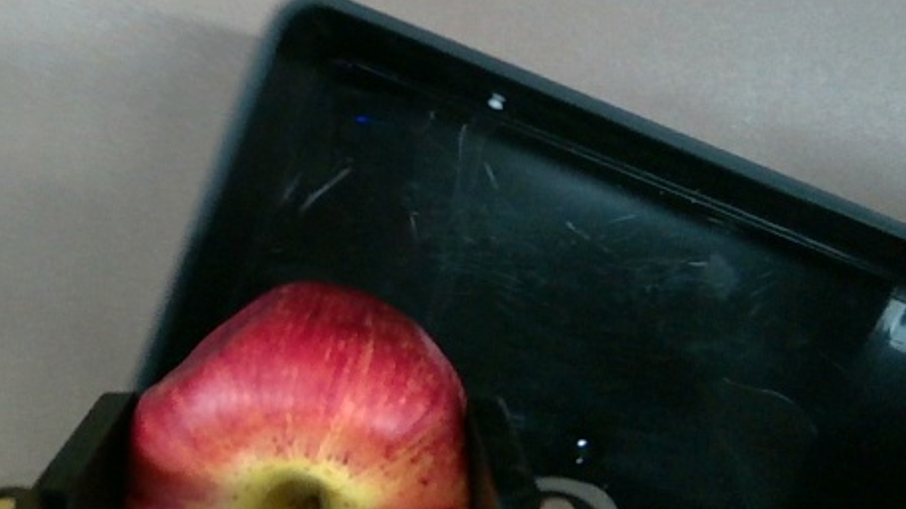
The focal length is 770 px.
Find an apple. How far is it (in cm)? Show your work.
Pixel: (299, 490)
Edge pixels: (130, 458), (465, 458)
Size in the image = 465 − 130 = 335 px
Physical size ≈ 6.0 cm
Distance from the camera = focal length × physical size ÷ size in the image = 770 × 6.0 ÷ 335 = 13.8 cm
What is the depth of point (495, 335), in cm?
30.2
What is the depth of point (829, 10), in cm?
28.9
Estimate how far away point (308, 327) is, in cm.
13.9
